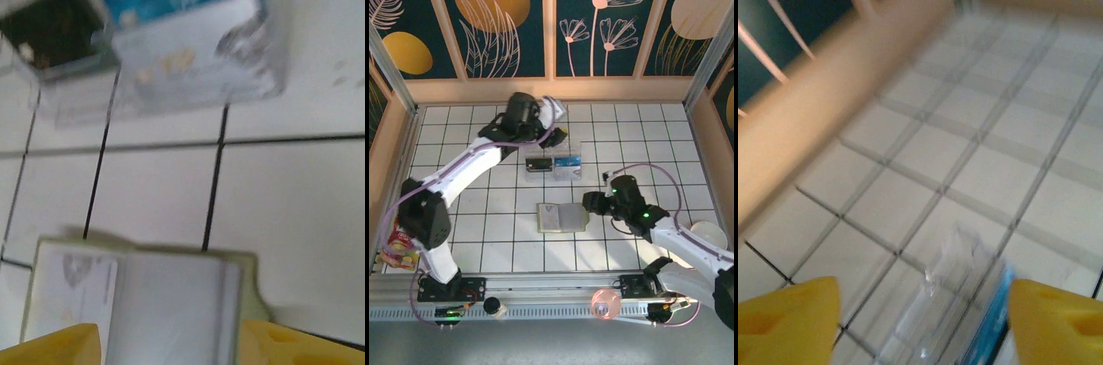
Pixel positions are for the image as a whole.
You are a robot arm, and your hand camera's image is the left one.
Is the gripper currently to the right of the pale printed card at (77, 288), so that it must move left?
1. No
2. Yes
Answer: 2
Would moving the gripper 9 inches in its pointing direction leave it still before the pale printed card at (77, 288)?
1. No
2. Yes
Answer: 1
